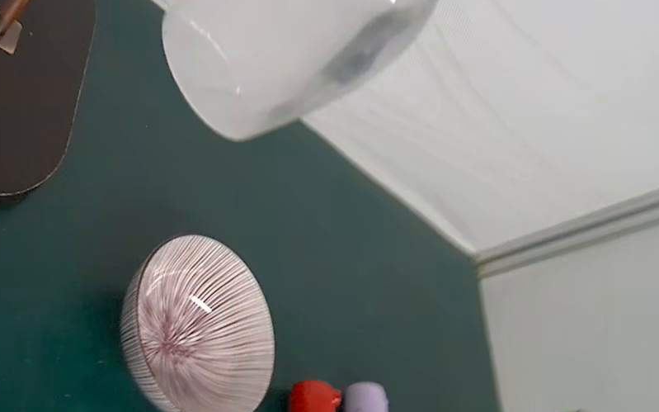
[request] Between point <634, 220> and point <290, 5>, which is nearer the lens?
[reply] Point <290, 5>.
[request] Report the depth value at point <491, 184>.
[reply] About 781 millimetres.
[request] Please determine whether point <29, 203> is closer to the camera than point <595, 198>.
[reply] Yes.
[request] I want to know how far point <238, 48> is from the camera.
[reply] About 196 millimetres.
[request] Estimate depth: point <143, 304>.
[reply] About 315 millimetres.
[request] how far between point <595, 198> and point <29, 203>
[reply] About 726 millimetres.
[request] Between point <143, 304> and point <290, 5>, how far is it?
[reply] About 198 millimetres.
